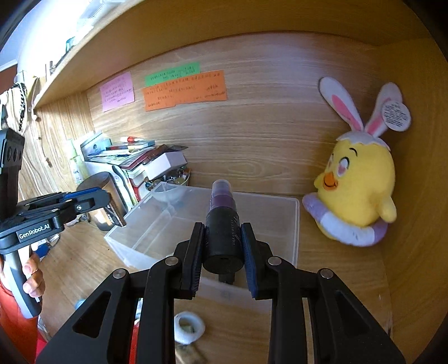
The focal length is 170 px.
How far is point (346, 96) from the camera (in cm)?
20.1
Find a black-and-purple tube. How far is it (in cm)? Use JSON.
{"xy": [223, 251], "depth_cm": 9.1}
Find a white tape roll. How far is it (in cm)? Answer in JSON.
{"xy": [185, 317], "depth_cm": 15.5}
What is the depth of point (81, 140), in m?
0.368
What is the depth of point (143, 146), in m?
0.381
